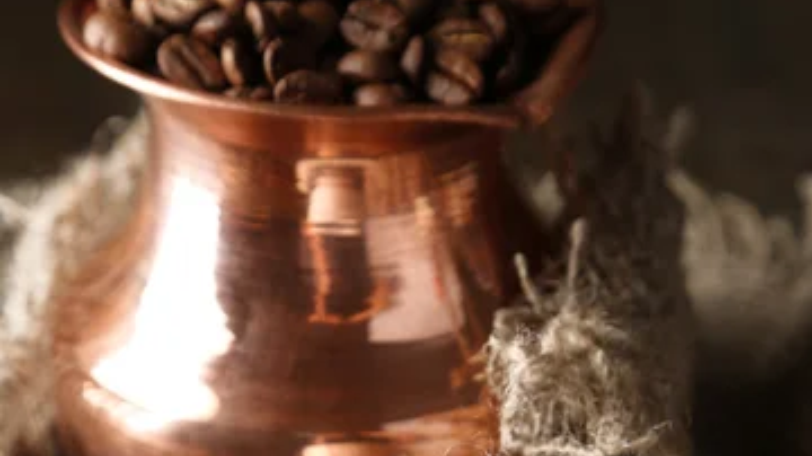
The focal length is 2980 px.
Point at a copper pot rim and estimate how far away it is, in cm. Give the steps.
Pixel: (404, 114)
Endpoints: (75, 55), (585, 68)
Size in pixels = √((585 - 75)² + (68 - 55)²) = 510 px
Real size ≈ 8.6 cm
Distance = focal length × real size / size in pixels = 2980 × 8.6 / 510 = 50.3 cm
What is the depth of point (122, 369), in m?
0.524
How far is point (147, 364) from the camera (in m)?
0.519
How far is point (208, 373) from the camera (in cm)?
51.0
